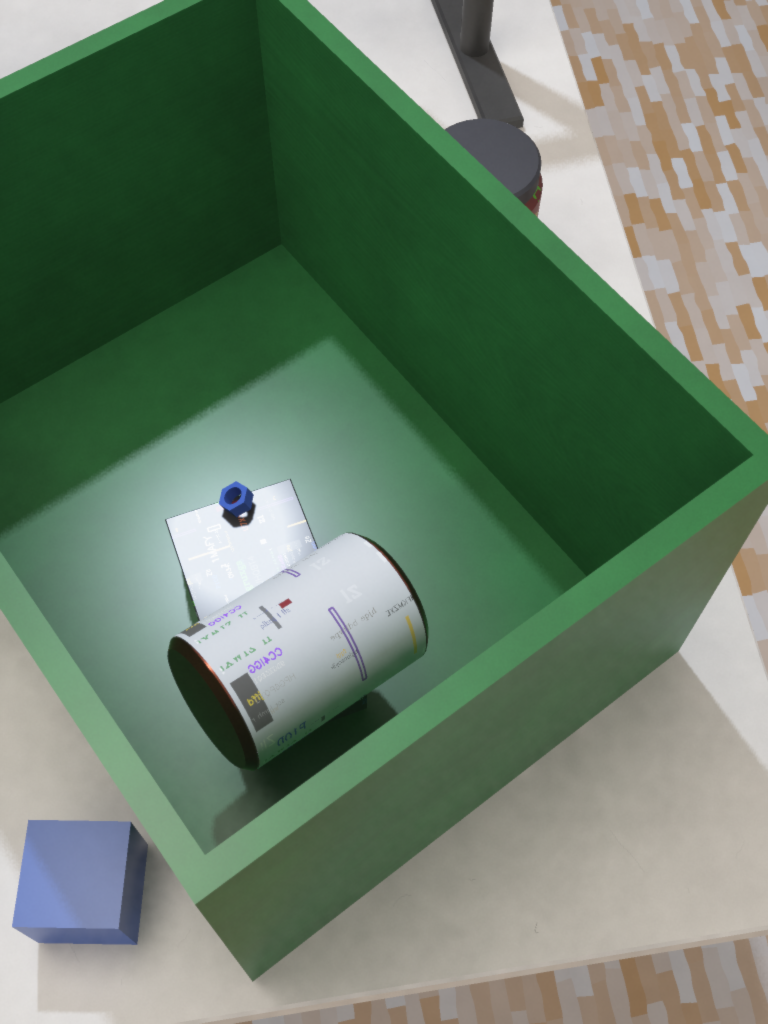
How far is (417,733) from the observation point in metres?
0.448

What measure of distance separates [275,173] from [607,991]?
971 mm

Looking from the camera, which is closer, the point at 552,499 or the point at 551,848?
the point at 551,848

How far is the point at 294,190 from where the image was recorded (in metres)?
0.763

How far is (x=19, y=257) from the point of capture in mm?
689

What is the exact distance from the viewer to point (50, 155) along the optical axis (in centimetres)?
64.8

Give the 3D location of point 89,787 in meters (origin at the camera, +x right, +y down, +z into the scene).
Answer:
(-0.162, 0.152, 0.659)

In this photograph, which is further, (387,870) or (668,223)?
(668,223)

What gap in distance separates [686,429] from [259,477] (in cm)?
30.1

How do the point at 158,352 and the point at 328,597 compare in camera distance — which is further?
the point at 158,352

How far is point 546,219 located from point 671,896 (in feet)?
1.535

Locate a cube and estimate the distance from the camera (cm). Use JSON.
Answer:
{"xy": [81, 882], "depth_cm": 58.5}

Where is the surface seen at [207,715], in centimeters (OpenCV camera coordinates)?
(-8.4, 9.7, 56.9)

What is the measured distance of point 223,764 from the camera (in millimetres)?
663

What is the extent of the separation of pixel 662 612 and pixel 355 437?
261mm

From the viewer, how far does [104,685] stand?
0.684m

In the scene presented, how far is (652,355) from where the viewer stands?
0.529 meters

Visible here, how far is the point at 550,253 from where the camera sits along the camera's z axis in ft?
1.824

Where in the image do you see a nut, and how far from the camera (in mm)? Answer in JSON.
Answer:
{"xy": [233, 493], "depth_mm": 665}
